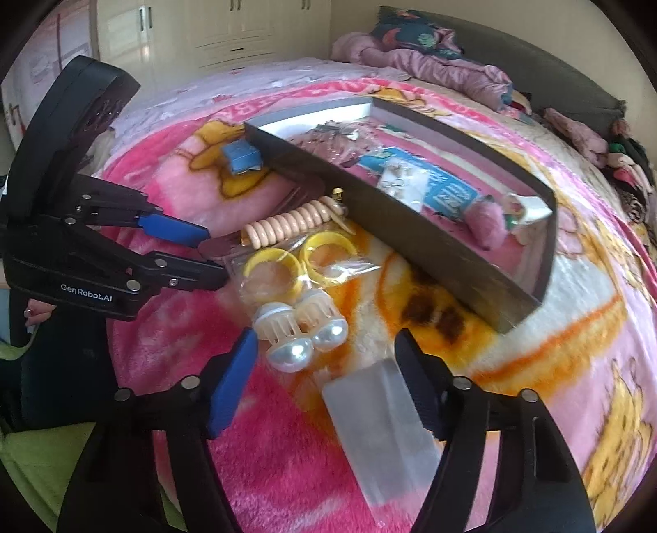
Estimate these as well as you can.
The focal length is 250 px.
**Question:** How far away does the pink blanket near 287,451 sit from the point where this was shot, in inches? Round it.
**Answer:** 4 inches.

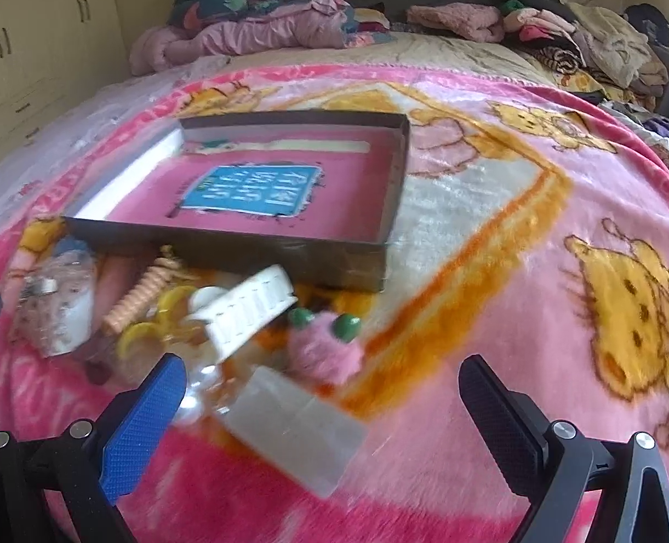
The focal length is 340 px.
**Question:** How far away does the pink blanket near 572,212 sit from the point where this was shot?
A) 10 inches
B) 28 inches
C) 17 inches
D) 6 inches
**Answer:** A)

